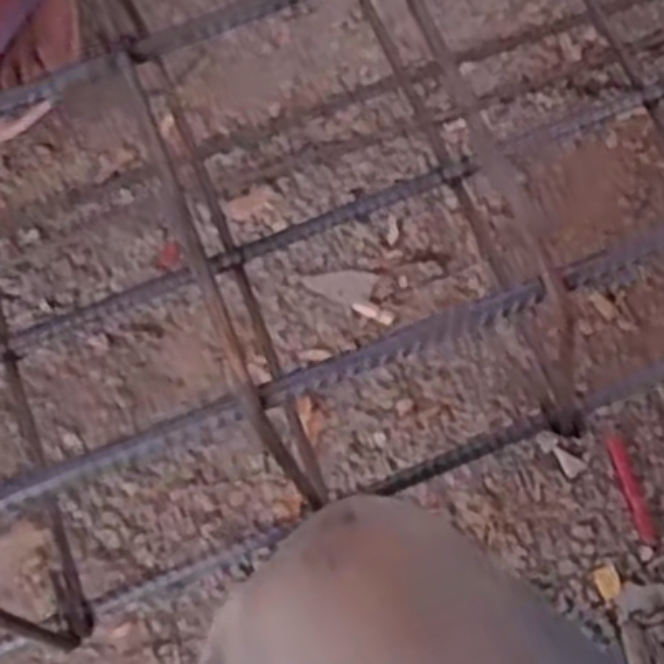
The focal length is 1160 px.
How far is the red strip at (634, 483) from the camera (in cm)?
81.0
